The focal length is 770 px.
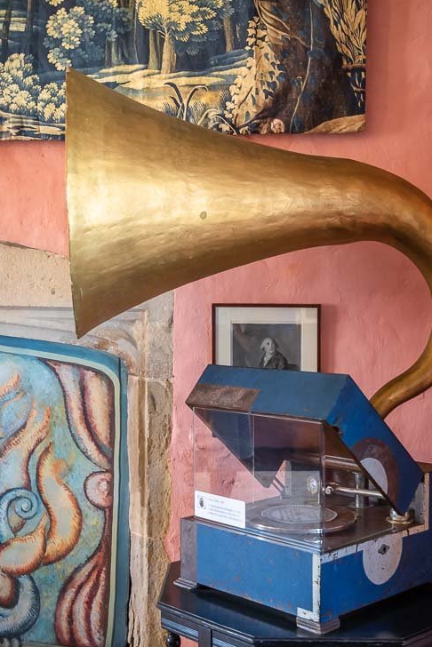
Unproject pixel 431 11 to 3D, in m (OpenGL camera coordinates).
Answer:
(0.62, 0.90, -2.19)

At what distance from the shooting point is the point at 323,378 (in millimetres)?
1598

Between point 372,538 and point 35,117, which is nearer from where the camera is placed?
point 372,538

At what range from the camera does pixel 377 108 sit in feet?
7.35

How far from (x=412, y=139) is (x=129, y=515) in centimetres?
145

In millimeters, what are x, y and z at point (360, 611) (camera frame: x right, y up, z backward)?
(312, -623, -1650)

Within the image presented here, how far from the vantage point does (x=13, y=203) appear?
8.00 feet

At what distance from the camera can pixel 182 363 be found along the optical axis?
2.37m

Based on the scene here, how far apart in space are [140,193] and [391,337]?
0.99 metres

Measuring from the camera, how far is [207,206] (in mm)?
1649

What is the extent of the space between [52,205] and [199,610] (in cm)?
132

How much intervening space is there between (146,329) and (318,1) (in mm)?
1101

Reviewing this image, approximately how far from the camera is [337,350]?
229 cm

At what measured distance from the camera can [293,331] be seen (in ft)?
7.51

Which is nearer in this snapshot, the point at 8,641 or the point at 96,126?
the point at 96,126

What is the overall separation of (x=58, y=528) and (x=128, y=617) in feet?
1.19

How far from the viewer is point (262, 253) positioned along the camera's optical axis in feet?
5.76

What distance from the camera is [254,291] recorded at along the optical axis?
2332mm

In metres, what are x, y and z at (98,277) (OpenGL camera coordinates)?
(-0.25, 0.10, -1.61)

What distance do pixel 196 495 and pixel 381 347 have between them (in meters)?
0.79

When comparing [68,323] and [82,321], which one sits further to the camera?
[68,323]
